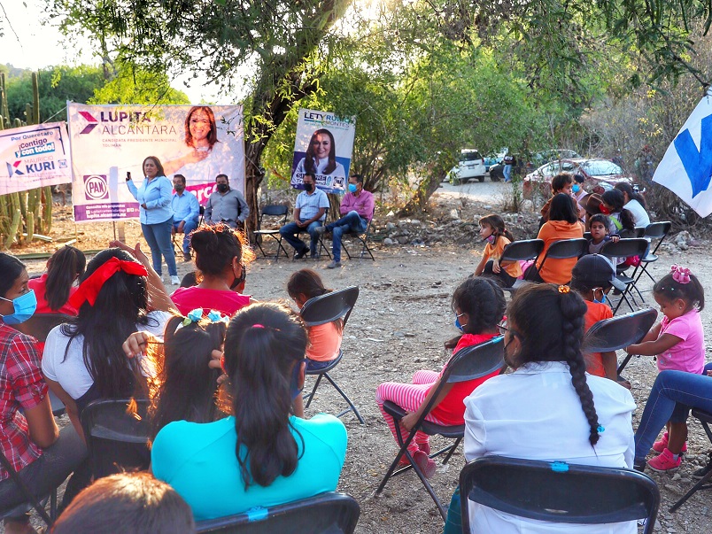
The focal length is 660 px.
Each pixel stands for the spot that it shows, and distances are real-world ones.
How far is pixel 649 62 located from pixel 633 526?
284cm

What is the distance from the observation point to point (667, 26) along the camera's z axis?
12.5 ft

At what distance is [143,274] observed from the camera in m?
2.80

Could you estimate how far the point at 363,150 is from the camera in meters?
12.2

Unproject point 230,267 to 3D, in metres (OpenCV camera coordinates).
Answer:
(-0.71, 0.00, 3.72)

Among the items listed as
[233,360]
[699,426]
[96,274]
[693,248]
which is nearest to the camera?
[233,360]

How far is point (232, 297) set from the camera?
358 centimetres

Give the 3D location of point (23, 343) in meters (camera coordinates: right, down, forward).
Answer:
(-1.26, 0.29, 2.50)

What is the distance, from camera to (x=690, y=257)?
32.3 feet

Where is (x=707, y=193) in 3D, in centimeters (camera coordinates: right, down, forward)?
(228, -48, 422)

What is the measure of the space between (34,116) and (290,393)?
11121mm

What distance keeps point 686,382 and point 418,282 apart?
5.42 m

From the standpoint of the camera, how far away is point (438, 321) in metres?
6.62

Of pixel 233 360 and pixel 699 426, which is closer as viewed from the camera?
pixel 233 360

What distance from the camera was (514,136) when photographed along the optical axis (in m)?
11.8

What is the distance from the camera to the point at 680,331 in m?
3.45

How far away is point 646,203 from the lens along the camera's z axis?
1181 cm

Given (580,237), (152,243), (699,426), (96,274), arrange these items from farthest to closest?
(152,243)
(580,237)
(699,426)
(96,274)

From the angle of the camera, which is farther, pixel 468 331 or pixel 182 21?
pixel 182 21

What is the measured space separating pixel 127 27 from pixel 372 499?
3527mm

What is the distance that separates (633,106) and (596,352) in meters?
9.99

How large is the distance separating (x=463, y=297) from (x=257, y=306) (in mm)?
1286
